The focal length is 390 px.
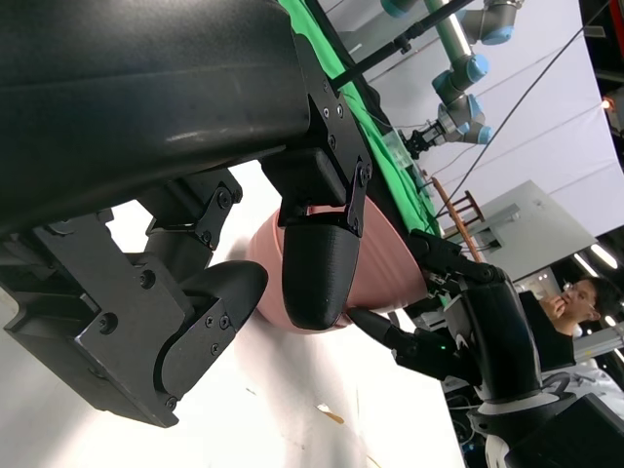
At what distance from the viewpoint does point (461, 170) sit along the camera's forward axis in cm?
219.8

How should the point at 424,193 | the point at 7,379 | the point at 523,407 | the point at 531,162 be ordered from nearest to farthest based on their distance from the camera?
the point at 7,379 < the point at 523,407 < the point at 424,193 < the point at 531,162

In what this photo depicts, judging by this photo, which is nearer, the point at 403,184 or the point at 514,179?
the point at 403,184

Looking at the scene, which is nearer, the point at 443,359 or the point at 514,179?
the point at 443,359

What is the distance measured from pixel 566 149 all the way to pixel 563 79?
415 mm

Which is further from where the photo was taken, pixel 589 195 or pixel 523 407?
pixel 589 195

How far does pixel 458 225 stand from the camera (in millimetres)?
1320

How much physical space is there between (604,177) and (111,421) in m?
2.877

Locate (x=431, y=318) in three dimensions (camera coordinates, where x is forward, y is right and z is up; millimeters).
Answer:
(1248, 369, -273)

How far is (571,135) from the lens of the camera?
86.91 inches

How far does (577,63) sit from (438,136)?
1216 mm

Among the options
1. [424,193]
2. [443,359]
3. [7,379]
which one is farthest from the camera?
[424,193]

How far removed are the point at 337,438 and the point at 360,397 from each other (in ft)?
0.292

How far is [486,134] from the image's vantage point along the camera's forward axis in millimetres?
1579

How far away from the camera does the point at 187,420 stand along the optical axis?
21.6cm

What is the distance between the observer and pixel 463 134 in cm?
154.4

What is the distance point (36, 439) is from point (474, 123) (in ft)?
5.431

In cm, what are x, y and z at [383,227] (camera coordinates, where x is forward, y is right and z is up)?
(27.6, 4.7, 0.4)

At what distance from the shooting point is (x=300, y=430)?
0.305 metres

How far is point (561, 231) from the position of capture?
5.005 ft

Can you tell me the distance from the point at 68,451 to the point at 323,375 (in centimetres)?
25.5

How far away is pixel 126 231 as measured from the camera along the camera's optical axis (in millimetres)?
247

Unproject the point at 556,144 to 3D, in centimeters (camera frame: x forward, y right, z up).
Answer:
(223.6, 139.4, 52.1)
